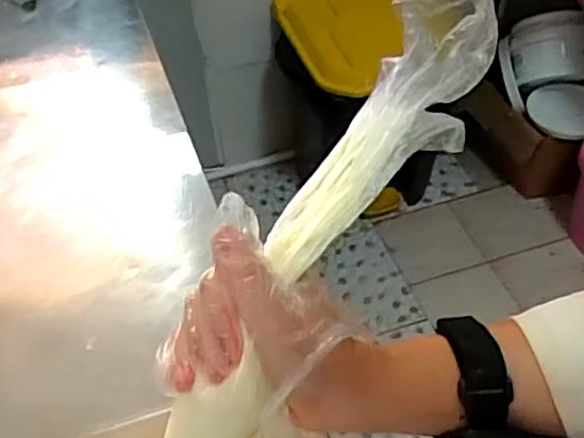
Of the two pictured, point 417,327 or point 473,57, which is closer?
point 473,57

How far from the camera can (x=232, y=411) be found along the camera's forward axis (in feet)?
1.07

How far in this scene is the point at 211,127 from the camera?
1.63m

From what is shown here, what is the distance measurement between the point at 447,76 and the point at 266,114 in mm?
1287

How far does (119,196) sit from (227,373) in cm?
46.9

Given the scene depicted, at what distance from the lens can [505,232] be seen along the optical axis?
1.56m

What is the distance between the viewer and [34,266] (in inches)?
22.17

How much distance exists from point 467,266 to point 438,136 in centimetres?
117.6

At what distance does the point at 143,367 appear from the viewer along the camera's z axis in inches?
19.84

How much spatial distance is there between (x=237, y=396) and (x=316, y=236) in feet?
0.29

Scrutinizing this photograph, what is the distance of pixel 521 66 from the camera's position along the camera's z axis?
1546 millimetres

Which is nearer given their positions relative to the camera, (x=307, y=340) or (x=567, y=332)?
(x=307, y=340)

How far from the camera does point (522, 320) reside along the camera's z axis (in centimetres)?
37.2

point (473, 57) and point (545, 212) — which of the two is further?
point (545, 212)

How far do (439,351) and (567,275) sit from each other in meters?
1.29

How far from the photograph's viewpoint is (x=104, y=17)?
782 millimetres

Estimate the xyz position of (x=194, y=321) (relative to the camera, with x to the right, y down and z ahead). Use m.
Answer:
(-0.049, 0.052, 0.327)

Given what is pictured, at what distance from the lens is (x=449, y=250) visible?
1.53 meters

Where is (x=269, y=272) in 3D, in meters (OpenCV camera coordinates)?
(-0.011, 0.027, 0.326)

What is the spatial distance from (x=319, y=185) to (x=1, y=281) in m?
0.34

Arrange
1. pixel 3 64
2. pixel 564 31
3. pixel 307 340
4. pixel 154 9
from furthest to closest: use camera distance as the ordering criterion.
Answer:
pixel 564 31 → pixel 154 9 → pixel 3 64 → pixel 307 340

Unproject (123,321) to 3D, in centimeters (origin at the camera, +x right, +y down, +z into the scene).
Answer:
(-13.5, 8.3, 52.7)

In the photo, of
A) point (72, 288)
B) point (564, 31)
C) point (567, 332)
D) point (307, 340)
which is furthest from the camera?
point (564, 31)
